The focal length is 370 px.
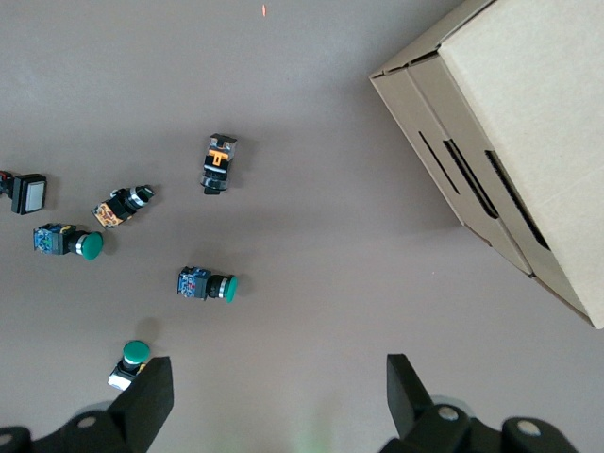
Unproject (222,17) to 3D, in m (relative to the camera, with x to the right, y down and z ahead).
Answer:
(-0.097, -0.249, 0.428)

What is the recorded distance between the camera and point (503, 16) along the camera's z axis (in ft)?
0.673

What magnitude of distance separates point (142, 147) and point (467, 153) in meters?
0.394

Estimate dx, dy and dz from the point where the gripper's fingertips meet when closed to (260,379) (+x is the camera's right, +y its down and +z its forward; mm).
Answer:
(-62, 190, 435)

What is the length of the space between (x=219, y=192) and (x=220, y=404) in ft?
1.215

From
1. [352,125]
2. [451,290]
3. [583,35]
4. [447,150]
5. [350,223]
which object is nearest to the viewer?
[583,35]

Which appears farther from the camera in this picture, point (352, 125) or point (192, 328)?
point (192, 328)

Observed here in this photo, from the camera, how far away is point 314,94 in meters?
0.456

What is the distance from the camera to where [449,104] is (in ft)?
0.829

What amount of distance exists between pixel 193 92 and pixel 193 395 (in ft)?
1.572

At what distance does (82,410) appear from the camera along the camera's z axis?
0.619 meters

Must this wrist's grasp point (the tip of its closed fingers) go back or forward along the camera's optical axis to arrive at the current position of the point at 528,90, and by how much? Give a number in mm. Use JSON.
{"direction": "forward", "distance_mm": 53}

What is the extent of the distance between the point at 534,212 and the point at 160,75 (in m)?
0.429

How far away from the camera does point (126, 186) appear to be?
0.493 m

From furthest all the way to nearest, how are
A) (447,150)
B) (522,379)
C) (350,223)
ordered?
(522,379), (350,223), (447,150)

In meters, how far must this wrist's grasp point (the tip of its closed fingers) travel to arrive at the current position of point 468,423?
0.085

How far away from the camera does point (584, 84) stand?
0.216 metres

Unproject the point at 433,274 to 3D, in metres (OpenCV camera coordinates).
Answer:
(0.191, 0.068, 0.537)

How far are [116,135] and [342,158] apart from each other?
29.5cm

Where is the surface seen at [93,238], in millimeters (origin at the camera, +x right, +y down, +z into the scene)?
(-288, 14, 497)

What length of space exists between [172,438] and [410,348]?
444 mm

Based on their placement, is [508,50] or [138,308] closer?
[508,50]

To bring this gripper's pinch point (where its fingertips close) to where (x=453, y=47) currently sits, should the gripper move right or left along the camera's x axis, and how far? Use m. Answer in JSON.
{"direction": "right", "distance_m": 0.098}

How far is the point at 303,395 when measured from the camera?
60.9cm

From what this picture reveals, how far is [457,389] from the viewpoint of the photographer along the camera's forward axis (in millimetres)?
606

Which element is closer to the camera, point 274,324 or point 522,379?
point 274,324

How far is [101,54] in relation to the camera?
1.445ft
